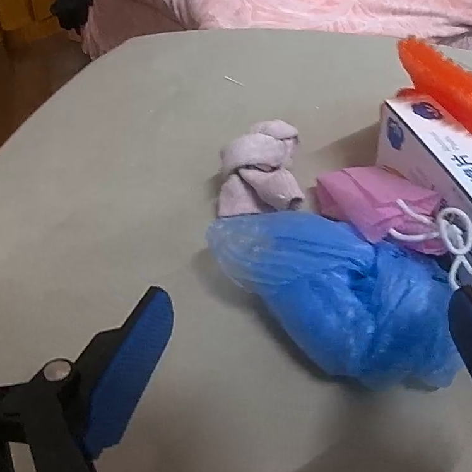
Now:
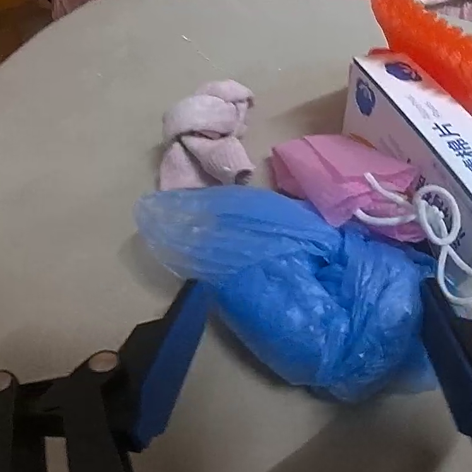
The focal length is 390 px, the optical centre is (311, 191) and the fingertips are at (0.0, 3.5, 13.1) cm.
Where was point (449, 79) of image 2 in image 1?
[466, 116]
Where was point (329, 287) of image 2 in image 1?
[361, 295]
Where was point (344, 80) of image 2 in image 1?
[376, 118]
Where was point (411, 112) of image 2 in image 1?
[433, 146]
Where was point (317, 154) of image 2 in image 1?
[356, 184]
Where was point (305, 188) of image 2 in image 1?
[346, 212]
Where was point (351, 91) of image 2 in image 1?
[383, 128]
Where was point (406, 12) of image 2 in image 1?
[429, 61]
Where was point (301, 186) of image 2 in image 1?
[343, 211]
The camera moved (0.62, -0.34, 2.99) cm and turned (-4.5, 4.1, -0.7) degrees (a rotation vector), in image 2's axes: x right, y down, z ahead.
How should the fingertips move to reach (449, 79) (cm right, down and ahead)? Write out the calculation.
Match in image 1: (466, 116)
Lens distortion: too large to triangulate
Estimated depth ≈ 15.3 cm
Right of the camera ≈ 5.9 cm
Down from the camera ≈ -4.8 cm
From the fingertips = (right, down, depth) - fingertips = (5.9, -4.8, 15.3) - (0.0, 3.5, 13.1) = (5.9, -8.3, 2.2) cm
Between the fingers? no
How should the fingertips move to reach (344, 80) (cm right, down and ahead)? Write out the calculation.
Match in image 1: (376, 118)
Lens distortion: small
With the camera's turn undone = (376, 118) rotated by (4.5, -4.1, 0.7) degrees = (350, 87)
Parallax in y = 87 - 80 = 7 px, too small to triangulate
Estimated depth ≈ 26.0 cm
Right of the camera ≈ 2.3 cm
Down from the camera ≈ -7.6 cm
From the fingertips = (right, down, depth) - fingertips = (2.3, -7.6, 26.0) - (0.0, 3.5, 13.1) = (2.3, -11.1, 12.9) cm
Between the fingers? no
